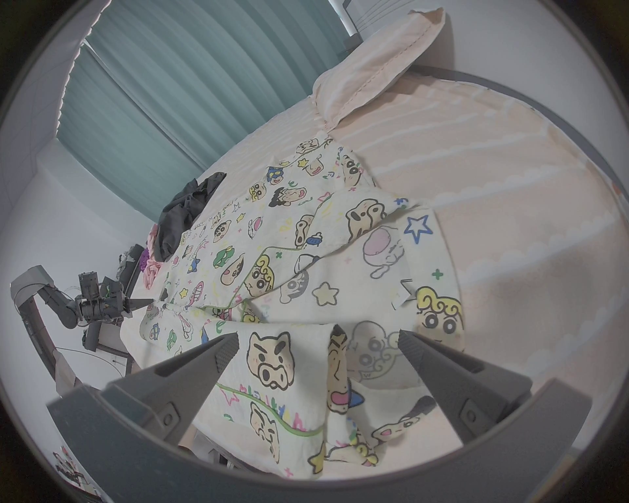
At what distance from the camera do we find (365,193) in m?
0.159

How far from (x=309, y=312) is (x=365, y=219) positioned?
95 mm

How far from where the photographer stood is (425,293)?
0.345ft

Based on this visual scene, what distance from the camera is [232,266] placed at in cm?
23.3

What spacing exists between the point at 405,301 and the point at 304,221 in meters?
0.139

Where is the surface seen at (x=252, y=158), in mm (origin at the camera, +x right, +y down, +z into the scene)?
(-214, -325, 526)

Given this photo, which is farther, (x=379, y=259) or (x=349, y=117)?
(x=349, y=117)

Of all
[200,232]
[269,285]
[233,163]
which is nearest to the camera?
[269,285]

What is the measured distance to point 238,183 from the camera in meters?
0.445

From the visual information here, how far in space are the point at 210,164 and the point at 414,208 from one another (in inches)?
77.44

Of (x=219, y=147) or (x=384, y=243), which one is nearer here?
(x=384, y=243)

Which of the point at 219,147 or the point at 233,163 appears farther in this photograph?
the point at 219,147

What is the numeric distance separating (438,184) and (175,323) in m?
0.459

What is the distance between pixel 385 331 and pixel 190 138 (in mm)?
2010

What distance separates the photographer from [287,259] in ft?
0.601

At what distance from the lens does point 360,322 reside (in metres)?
0.116

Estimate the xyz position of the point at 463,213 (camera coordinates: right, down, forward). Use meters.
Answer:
(0.135, -0.034, 0.120)

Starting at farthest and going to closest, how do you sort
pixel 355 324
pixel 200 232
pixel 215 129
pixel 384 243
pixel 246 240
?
pixel 215 129, pixel 200 232, pixel 246 240, pixel 384 243, pixel 355 324

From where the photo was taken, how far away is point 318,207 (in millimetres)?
199

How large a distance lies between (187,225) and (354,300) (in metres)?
0.614

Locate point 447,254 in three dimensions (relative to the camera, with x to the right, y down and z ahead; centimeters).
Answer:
(10.1, 0.2, 10.8)

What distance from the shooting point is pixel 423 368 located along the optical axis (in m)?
0.061

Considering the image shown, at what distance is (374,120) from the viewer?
27.6 cm
